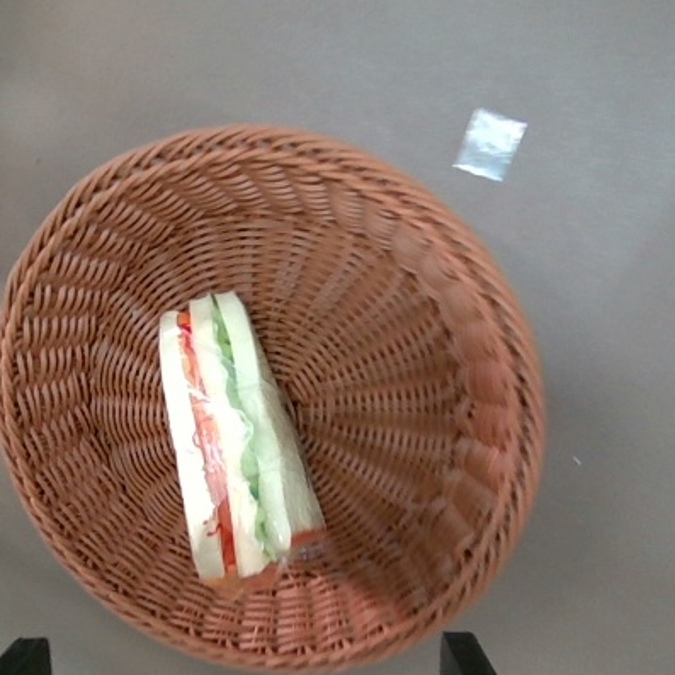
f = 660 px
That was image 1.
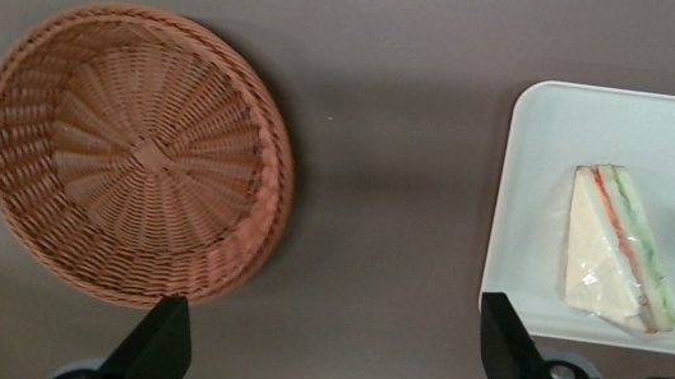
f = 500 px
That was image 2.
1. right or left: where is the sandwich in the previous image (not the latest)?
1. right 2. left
2
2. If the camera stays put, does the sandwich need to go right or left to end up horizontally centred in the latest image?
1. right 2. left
2
